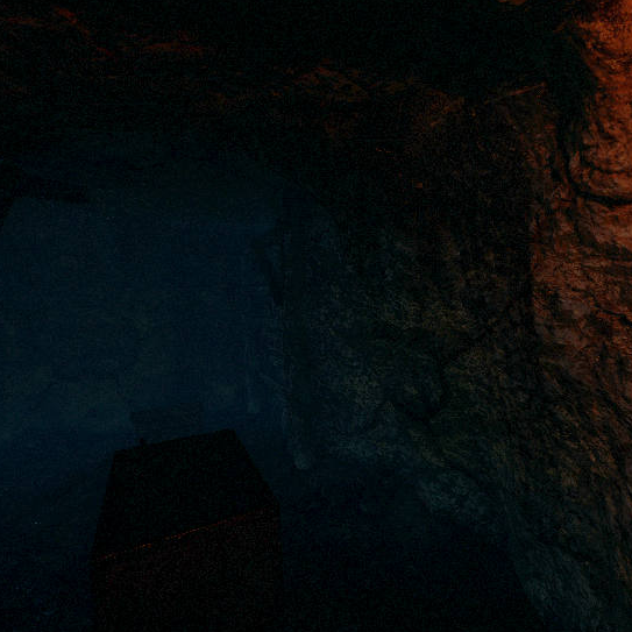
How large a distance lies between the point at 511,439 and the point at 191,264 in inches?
307

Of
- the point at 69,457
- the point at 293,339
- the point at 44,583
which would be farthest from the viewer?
the point at 69,457

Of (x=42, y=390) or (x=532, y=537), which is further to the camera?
(x=42, y=390)

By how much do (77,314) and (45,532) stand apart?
14.7ft

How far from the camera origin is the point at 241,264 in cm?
921

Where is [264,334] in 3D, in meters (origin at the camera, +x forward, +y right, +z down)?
(8.58, -1.15, 0.42)

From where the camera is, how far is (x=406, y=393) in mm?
4599

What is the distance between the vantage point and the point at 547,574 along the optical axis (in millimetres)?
3097

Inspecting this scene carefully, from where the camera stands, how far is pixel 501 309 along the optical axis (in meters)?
3.24

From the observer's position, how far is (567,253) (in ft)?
8.37

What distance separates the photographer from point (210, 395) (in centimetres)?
935

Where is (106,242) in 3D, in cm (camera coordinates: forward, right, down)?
(799, -439, -155)

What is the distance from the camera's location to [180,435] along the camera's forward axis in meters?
6.88

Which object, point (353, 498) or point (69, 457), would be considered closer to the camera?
point (353, 498)

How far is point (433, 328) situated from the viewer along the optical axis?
392 centimetres

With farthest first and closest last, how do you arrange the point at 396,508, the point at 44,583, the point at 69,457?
the point at 69,457, the point at 396,508, the point at 44,583

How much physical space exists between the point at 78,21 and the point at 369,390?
5129 millimetres

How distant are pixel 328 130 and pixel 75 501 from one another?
6026 mm

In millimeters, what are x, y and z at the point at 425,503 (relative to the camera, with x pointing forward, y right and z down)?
(4830, 1431, 2429)

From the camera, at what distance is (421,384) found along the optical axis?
423 cm

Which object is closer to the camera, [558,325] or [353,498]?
[558,325]

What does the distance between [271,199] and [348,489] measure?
475 cm

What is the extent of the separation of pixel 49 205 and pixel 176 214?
1.96 metres
